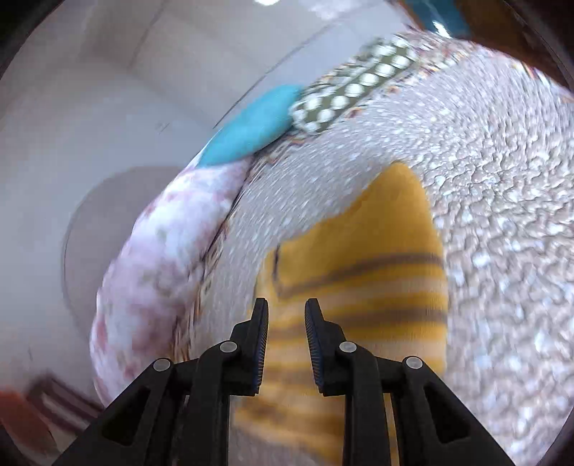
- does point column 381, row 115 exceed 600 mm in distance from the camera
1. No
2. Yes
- 1
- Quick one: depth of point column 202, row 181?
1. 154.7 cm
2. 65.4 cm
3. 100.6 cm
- 2
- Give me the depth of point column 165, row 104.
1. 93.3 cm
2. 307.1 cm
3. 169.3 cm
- 3
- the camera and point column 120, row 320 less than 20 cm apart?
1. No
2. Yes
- 1
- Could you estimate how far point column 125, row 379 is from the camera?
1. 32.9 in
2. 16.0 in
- 2
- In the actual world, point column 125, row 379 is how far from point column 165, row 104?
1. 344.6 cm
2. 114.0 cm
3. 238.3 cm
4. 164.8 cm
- 3
